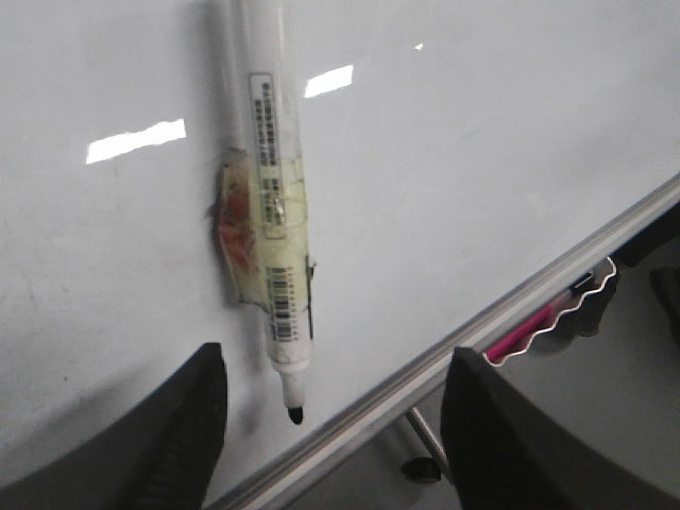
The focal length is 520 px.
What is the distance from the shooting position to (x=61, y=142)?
4.82 inches

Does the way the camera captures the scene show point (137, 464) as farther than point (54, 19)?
No

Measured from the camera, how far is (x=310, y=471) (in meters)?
0.196

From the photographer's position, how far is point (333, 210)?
0.176 meters

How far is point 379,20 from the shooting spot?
0.559ft

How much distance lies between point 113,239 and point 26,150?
28 mm

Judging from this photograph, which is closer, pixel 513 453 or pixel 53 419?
pixel 513 453

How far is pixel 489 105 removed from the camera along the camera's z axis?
0.701 ft

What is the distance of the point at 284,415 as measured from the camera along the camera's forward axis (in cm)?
18.2

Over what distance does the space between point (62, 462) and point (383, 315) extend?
114 millimetres

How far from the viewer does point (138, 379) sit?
147mm

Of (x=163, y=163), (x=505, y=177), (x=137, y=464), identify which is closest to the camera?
(x=137, y=464)

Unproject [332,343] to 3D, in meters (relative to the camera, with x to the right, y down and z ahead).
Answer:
(-0.003, 0.040, 0.189)

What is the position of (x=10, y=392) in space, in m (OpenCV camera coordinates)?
(-0.079, 0.038, 0.127)

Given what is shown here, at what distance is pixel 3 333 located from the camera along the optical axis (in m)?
0.123

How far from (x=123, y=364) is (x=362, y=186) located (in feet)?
0.305

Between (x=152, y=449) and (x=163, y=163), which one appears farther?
(x=163, y=163)

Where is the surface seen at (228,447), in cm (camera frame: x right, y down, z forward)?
(-3.6, 6.9, 17.1)

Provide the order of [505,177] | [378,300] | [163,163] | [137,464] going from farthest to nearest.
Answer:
[505,177] > [378,300] > [163,163] > [137,464]

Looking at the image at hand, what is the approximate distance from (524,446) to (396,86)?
13.3cm

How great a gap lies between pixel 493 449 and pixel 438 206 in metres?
0.133

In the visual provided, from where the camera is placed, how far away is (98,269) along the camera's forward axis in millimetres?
133

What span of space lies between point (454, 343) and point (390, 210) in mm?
83
